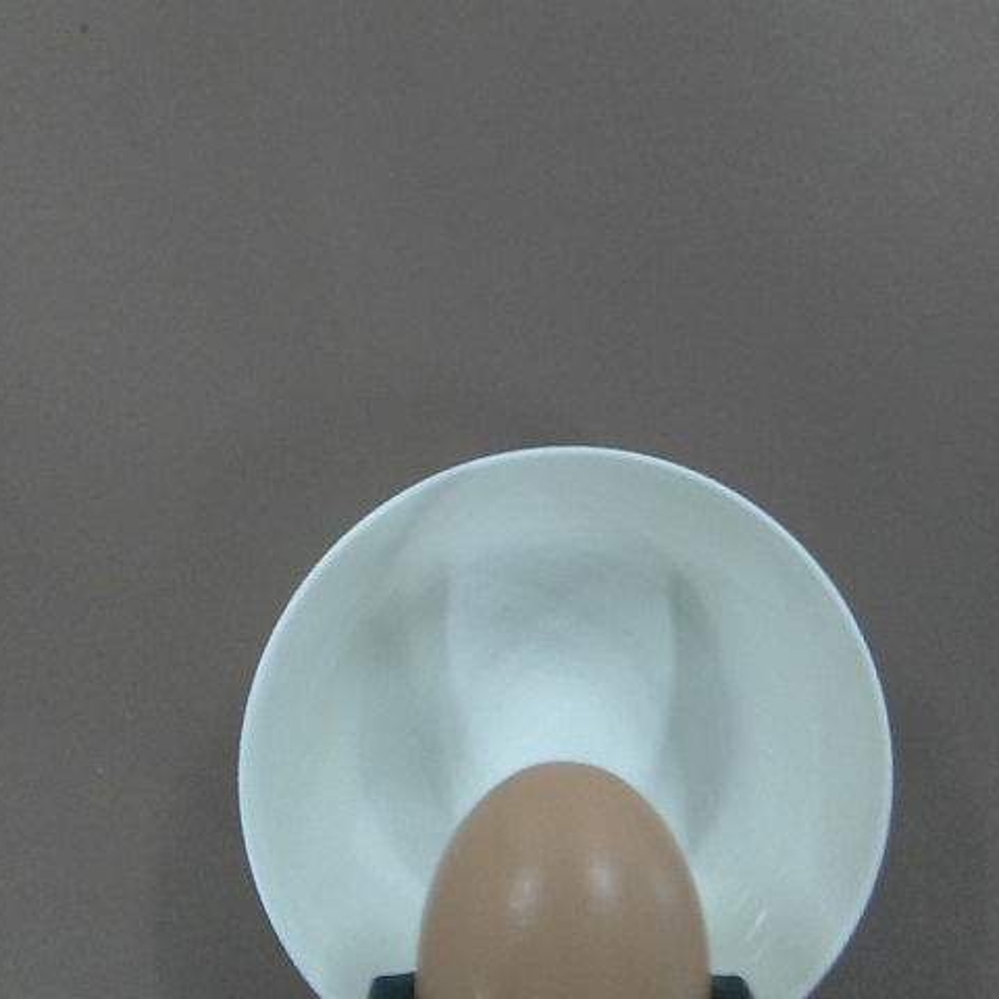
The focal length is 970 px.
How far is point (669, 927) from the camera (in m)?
0.146
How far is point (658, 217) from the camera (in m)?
0.233
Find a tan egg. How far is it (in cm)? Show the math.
Pixel: (565, 893)
Edges: (433, 881), (692, 881)
Apparent size = 692 − 433 = 259 px
Real size ≈ 4.2 cm
Distance = focal length × real size ÷ apparent size = 970 × 4.2 ÷ 259 = 15.7 cm
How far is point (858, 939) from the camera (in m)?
0.222
